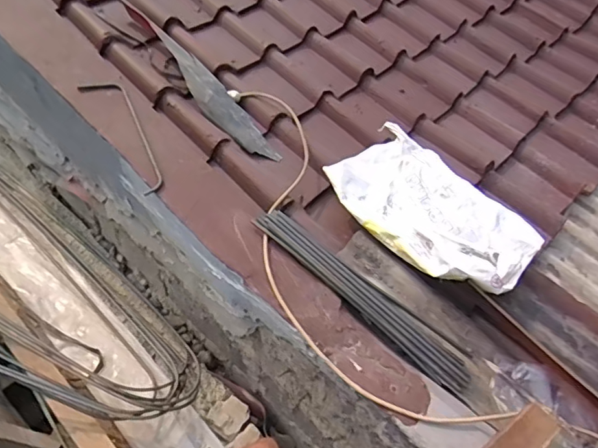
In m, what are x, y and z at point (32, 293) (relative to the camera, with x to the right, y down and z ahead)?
(-0.823, 0.215, 1.518)

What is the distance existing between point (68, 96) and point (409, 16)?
122.1cm

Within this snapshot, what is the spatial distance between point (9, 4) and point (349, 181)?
39.05 inches

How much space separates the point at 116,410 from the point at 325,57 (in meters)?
1.157

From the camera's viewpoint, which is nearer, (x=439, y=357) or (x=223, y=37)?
(x=439, y=357)

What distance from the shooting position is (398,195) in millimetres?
1175

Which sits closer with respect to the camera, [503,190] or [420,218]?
[420,218]

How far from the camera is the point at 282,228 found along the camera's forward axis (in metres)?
1.039

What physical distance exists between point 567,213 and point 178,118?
109.3cm

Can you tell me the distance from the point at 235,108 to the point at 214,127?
0.302 feet

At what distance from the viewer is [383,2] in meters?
1.798

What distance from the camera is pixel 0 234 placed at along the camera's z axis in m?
1.656

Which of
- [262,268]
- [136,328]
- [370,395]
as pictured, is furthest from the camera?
[136,328]

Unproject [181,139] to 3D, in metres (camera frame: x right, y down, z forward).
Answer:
(-0.278, -0.201, 1.168)

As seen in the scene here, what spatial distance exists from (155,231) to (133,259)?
1.359 ft

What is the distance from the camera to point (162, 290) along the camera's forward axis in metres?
1.547

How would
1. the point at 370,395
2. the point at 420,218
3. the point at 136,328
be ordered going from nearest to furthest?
the point at 370,395, the point at 420,218, the point at 136,328

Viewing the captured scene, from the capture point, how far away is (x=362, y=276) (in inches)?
40.91

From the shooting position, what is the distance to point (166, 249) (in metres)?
1.245

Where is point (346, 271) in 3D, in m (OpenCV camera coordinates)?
(0.099, 0.100, 1.030)

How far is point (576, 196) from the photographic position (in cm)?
140.6

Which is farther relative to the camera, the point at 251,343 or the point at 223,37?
the point at 223,37

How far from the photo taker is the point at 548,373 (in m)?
0.976
